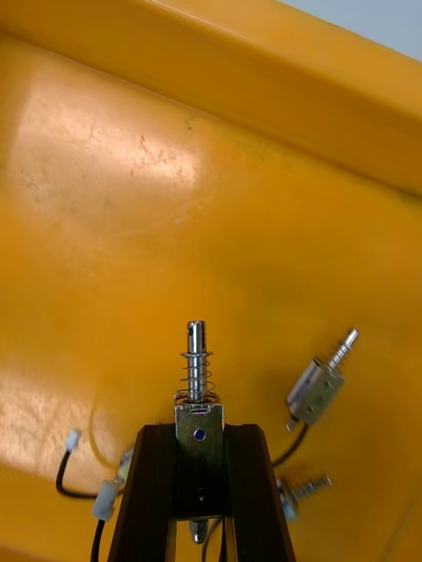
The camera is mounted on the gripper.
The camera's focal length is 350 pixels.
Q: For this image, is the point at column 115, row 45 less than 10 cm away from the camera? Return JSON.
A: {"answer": false}
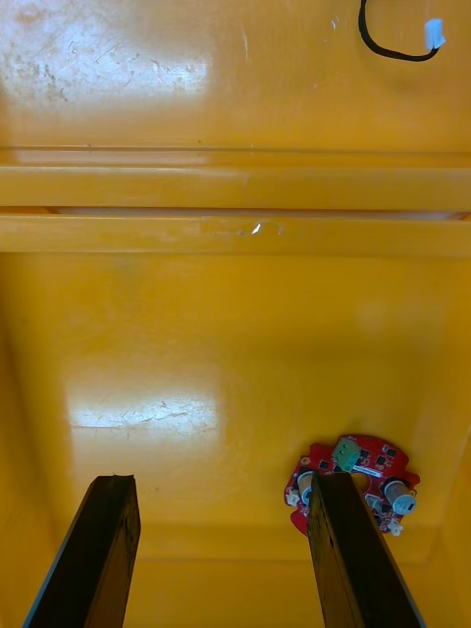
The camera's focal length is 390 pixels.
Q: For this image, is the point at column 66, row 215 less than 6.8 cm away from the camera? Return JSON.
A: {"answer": false}
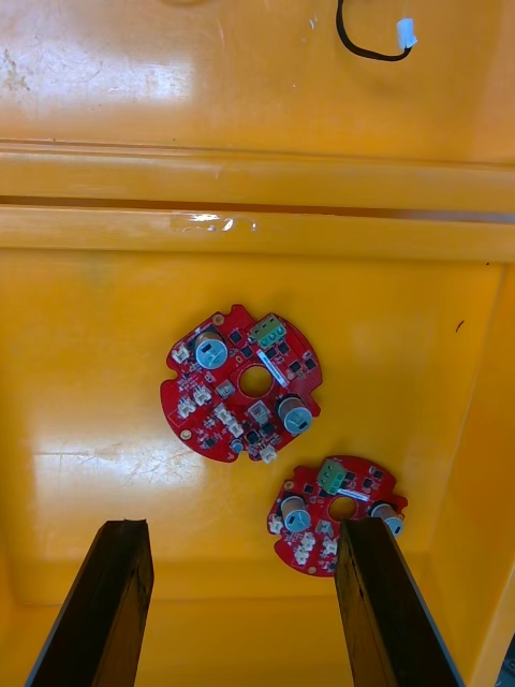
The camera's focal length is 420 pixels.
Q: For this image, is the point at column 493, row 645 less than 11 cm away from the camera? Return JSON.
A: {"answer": false}
